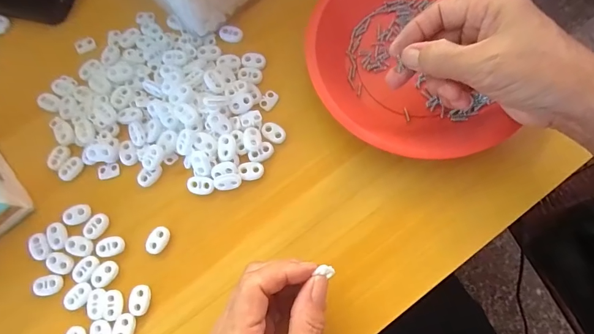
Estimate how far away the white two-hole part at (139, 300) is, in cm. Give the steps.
Edges: (140, 284), (140, 316)
Actual span ≈ 2.5 cm
Span in pixels = 316 - 284 = 32 px
Focal length ≈ 360 px
Depth = focal length × actual span / span in pixels = 360 × 2.5 / 32 = 28.1 cm
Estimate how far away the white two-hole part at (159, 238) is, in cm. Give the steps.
Edges: (167, 228), (148, 253)
Actual span ≈ 2.6 cm
Span in pixels = √((167 - 148)² + (253 - 228)²) = 31 px
Depth = focal length × actual span / span in pixels = 360 × 2.6 / 31 = 30.2 cm
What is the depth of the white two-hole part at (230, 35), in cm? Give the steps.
Edges: (218, 34), (243, 34)
Actual span ≈ 2.3 cm
Span in pixels = 243 - 218 = 25 px
Depth = focal length × actual span / span in pixels = 360 × 2.3 / 25 = 33.1 cm
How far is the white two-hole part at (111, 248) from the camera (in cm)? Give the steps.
Edges: (94, 249), (125, 243)
Actual span ≈ 2.5 cm
Span in pixels = √((125 - 94)² + (249 - 243)²) = 32 px
Depth = focal length × actual span / span in pixels = 360 × 2.5 / 32 = 28.1 cm
